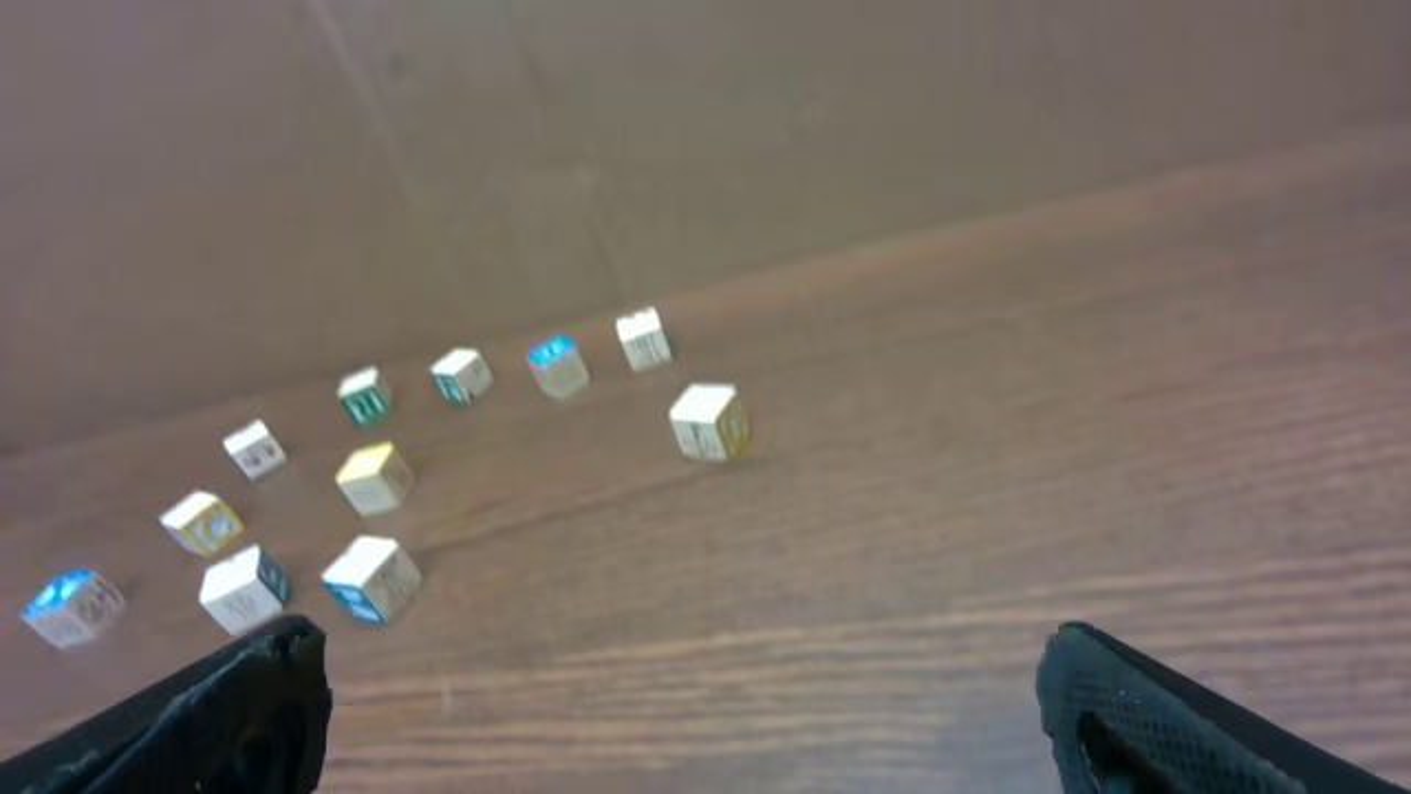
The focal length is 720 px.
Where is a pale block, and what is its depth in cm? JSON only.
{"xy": [369, 576], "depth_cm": 35.8}
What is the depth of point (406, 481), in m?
0.471
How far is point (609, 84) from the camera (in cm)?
53.5
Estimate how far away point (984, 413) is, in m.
0.363
